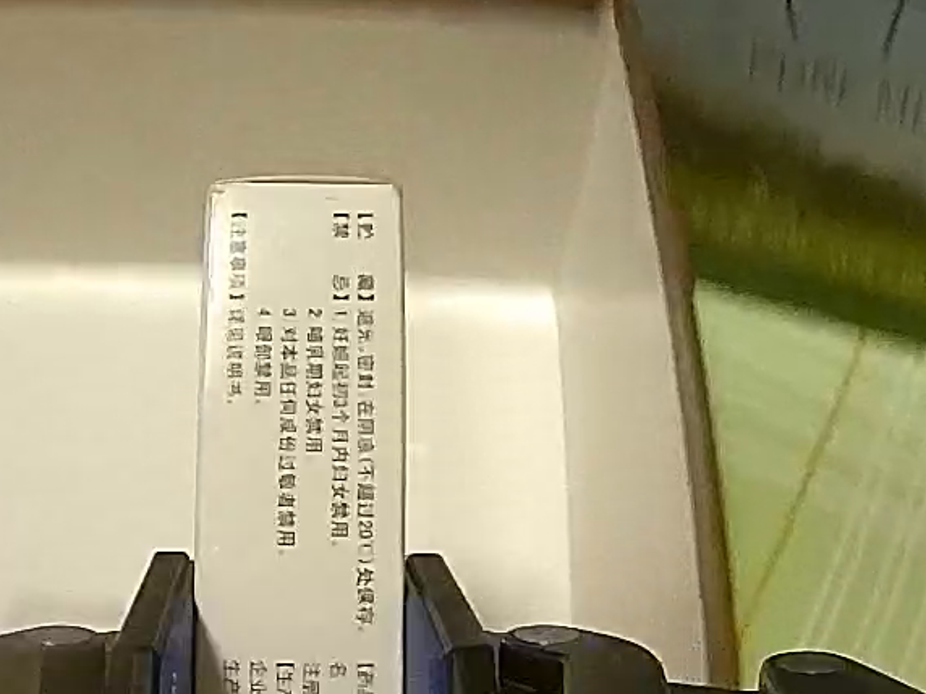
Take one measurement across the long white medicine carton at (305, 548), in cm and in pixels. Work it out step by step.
Physical size ≈ 2.2 cm
Edge pixels: (194, 547), (405, 549)
Size in pixels = √((405 - 194)² + (549 - 547)²) = 211 px
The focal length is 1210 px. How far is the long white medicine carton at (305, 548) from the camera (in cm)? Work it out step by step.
Distance from the camera = focal length · physical size / size in pixels = 1210 · 2.2 / 211 = 12.6 cm
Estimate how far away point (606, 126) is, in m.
0.284
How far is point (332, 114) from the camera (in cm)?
30.6
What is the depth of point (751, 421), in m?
0.329
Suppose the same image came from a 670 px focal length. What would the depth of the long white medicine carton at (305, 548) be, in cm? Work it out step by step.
Distance from the camera = focal length · physical size / size in pixels = 670 · 2.2 / 211 = 7.0 cm
